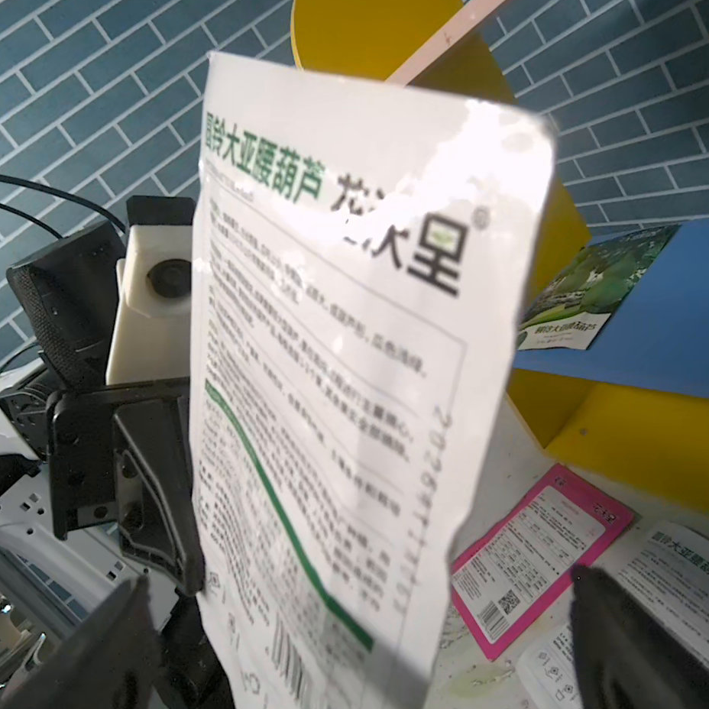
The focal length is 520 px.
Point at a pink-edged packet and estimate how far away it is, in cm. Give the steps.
Pixel: (563, 525)
Opposite edges: (464, 621), (596, 489)
Apparent size = √((596 - 464)² + (621 - 489)²) = 187 px
Actual size ≈ 17.4 cm
Distance from the camera = focal length × actual size / apparent size = 520 × 17.4 / 187 = 48.4 cm
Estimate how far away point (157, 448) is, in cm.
20.6
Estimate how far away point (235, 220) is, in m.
0.121
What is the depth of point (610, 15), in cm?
61.3
